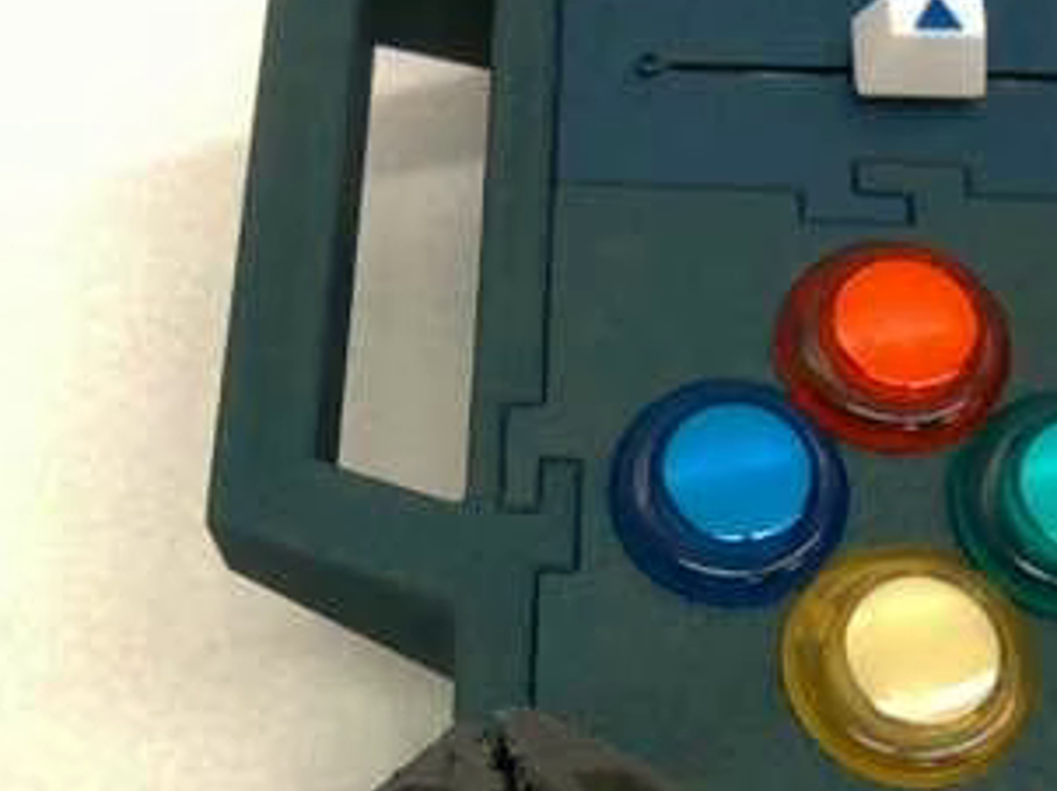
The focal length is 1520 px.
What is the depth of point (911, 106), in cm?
23.2
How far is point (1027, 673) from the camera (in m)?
0.201
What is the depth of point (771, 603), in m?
0.206
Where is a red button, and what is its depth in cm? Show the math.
Position in the image: (887, 355)
Opposite edges: (775, 348), (1006, 348)
Size in pixels = 1006 - 775 = 231 px
True size ≈ 3.1 cm
Depth = focal length · true size / size in pixels = 1520 · 3.1 / 231 = 20.4 cm
